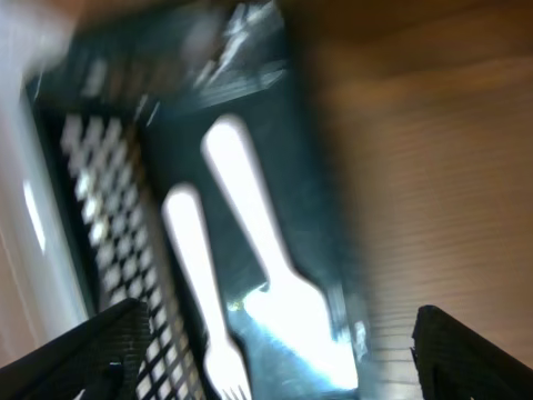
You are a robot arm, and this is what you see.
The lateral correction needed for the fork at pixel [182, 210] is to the left.
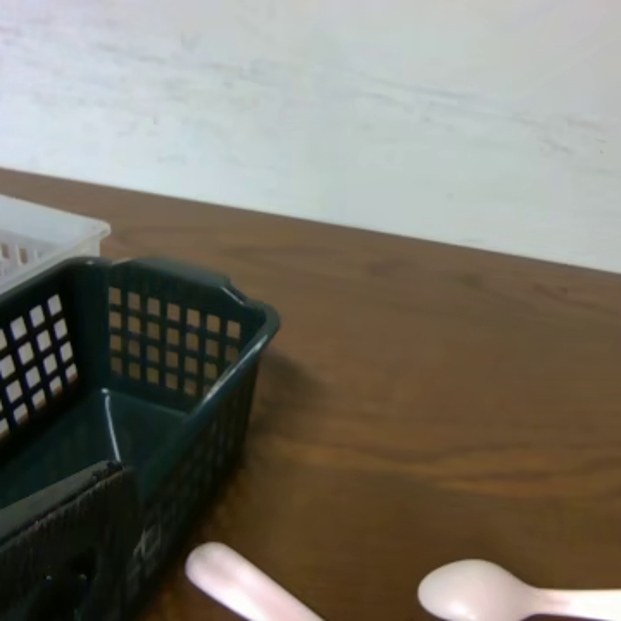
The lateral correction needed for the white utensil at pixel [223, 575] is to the left.
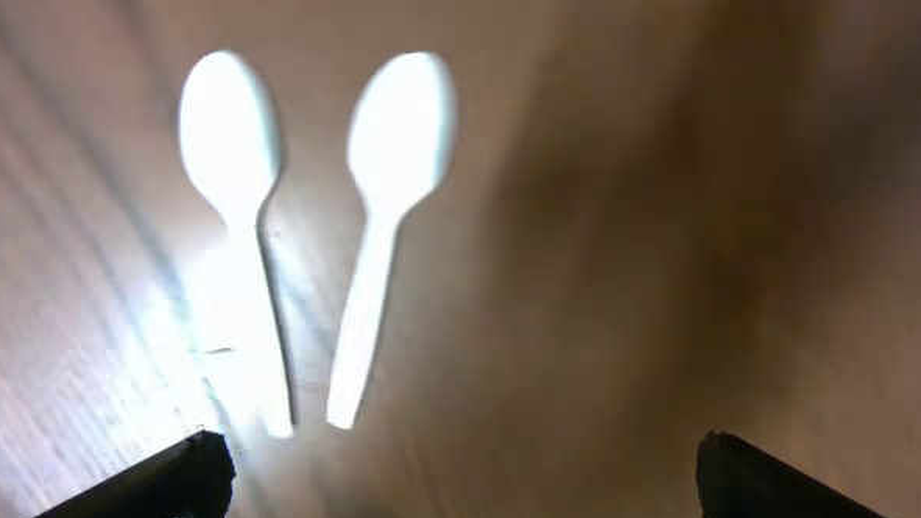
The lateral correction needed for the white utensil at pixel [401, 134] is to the left.
